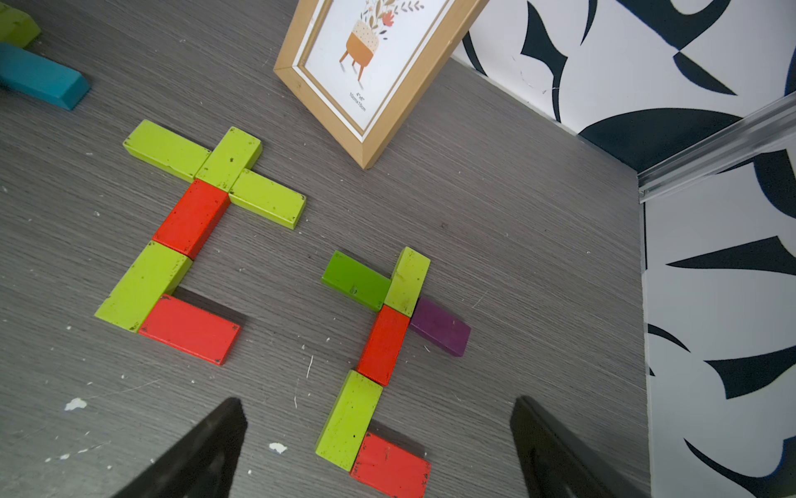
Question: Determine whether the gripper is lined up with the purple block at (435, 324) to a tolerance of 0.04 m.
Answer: No.

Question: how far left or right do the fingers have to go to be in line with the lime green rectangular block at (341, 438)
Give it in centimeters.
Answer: About 3.3 cm to the left, I think.

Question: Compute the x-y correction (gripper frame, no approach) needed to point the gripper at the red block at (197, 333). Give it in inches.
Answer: To line the gripper up with the red block at (197, 333) in its own frame, it should move 5.5 in to the left and 2.2 in down.

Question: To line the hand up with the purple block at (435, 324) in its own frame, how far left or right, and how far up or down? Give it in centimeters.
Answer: It's 4.7 cm to the right and 8.6 cm down in the gripper's frame.

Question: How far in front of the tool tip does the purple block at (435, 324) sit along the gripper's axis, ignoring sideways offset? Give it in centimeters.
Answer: 14.3 cm.

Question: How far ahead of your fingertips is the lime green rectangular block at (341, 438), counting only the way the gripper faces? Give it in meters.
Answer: Still 0.067 m.

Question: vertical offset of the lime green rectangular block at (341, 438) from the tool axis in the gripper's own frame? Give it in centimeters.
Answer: Shift 12.5 cm down.

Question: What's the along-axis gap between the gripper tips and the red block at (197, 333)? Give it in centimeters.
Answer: Around 9.6 cm forward.

